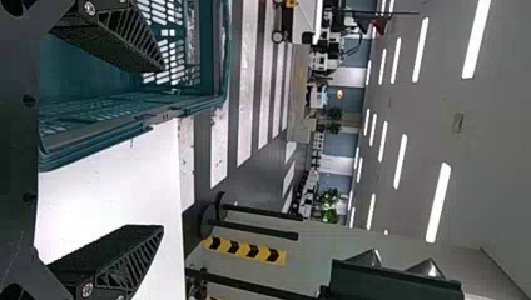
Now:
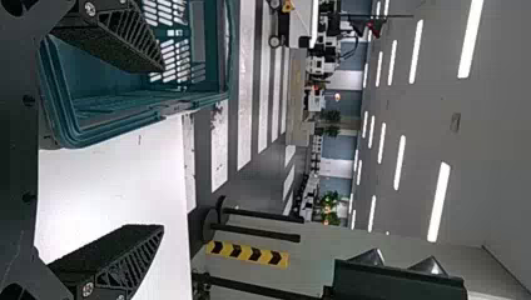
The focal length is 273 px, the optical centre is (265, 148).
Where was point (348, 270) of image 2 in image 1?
[345, 271]
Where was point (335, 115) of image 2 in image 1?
[336, 112]
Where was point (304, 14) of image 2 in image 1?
[309, 9]
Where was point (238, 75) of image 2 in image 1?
[239, 71]
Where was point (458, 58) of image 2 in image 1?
[463, 57]
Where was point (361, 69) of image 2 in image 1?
[364, 66]
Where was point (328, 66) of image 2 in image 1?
[331, 63]
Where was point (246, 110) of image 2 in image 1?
[246, 106]
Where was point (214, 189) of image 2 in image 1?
[213, 185]
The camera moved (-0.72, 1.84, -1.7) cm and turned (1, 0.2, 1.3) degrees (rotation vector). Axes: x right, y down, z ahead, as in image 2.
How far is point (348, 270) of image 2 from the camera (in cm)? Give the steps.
In image 1: (345, 271)
Lens distortion: small
Without the rotation = (345, 271) rotated by (-1, -0.2, -1.3) degrees = (347, 275)
Shift in y = 275 - 270 = 5 px, too small to triangulate
Depth by eye ~ 163.3 cm
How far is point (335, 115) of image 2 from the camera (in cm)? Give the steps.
In image 1: (336, 112)
Lens distortion: small
Without the rotation = (336, 112) rotated by (-1, -0.2, -1.3) degrees = (334, 115)
Shift in x = 334 - 335 = -1 px, too small to triangulate
Depth by eye ~ 1301.7 cm
